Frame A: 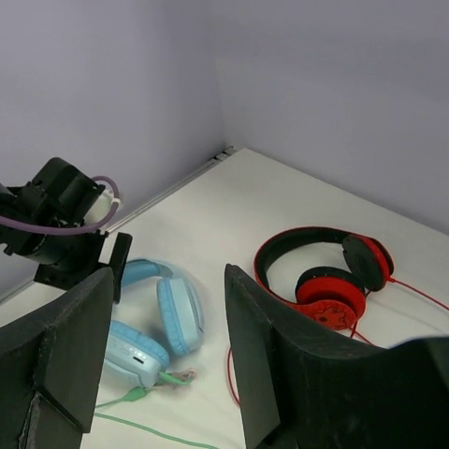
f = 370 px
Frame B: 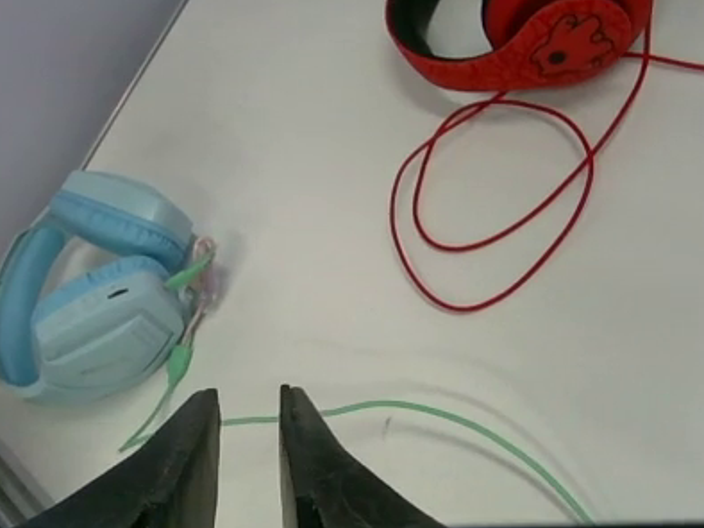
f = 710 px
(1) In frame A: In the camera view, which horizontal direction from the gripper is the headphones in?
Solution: right
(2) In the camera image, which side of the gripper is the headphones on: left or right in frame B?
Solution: left
